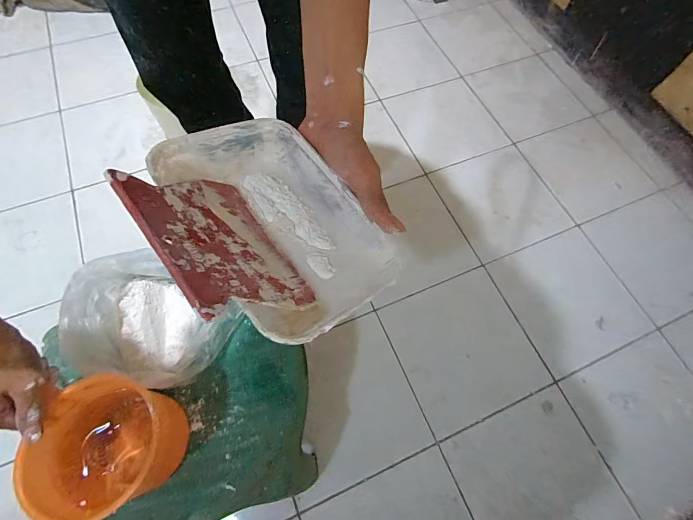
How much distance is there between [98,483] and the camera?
0.402 m

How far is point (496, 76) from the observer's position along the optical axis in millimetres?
1055

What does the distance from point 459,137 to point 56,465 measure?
41.60 inches

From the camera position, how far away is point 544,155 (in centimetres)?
103.6

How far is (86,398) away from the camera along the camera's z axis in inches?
15.37

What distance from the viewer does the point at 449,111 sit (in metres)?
1.026

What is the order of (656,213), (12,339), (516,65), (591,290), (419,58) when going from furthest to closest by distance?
(419,58)
(516,65)
(656,213)
(591,290)
(12,339)

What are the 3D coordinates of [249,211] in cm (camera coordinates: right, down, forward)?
(-7.8, -3.9, 27.6)

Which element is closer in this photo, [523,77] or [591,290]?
[591,290]

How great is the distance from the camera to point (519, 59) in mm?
1086

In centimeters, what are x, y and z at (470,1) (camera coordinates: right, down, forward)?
(43.3, -90.3, 120.0)

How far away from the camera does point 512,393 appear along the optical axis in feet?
2.384

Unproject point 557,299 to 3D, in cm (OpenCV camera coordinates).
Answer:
(49.8, 9.4, 81.2)

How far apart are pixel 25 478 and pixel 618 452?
946 millimetres

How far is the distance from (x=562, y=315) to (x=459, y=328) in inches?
9.62

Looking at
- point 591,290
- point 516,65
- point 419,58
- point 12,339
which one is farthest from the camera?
point 419,58

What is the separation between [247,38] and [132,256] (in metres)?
0.858

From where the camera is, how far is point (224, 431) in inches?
17.97

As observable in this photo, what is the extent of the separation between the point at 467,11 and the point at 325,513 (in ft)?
4.885

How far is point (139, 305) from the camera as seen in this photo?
489 millimetres

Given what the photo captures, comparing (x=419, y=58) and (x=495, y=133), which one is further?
(x=419, y=58)

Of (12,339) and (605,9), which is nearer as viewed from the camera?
(12,339)

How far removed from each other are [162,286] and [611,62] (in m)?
1.311
